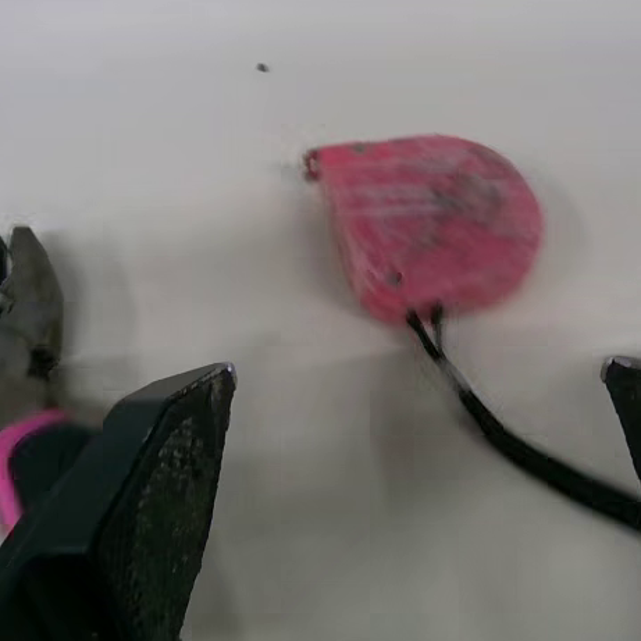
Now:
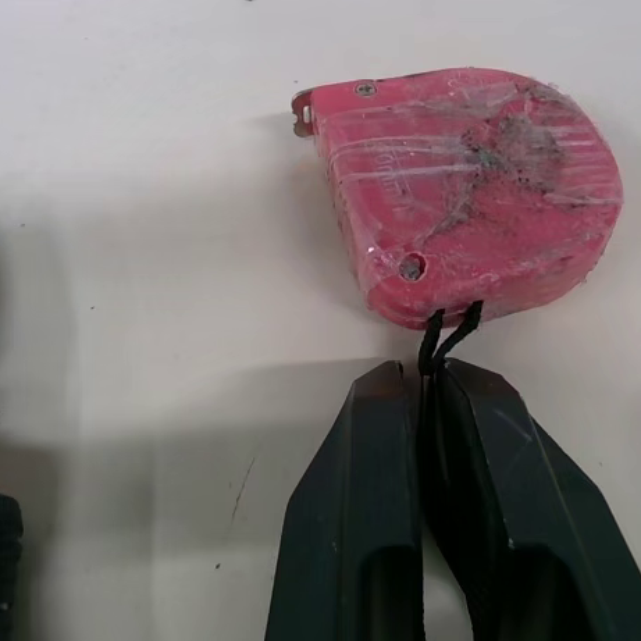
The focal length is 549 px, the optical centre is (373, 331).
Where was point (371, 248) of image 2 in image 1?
[364, 265]
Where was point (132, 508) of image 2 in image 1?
hidden
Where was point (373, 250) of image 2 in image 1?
[365, 266]
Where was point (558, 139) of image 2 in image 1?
[498, 190]
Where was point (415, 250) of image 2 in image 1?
[395, 267]
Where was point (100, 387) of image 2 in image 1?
[161, 362]
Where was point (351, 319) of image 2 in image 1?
[347, 316]
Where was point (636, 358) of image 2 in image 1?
[552, 346]
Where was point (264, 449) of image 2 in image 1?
[285, 407]
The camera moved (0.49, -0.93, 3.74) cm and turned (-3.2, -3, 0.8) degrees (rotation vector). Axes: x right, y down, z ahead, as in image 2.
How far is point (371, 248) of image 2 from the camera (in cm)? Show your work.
Match in image 1: (364, 265)
Lens distortion: small
With the camera's turn undone = (364, 265) rotated by (3.2, 3, -0.8) degrees = (392, 234)
Parallax in x = 392 - 371 = 21 px
Pixels from centre = 392 - 373 = 19 px
Depth = (focal length · move right - pixels from centre · move ahead) / parallax = (549 · 0.49 - 19 · 3.74) / 21 = (269.01 - 71.06) / 21 = 197.95 / 21 = 9.4 cm
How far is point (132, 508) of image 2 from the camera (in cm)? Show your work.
Match in image 1: hidden, so can't triangulate
Depth ≈ 8.9 cm
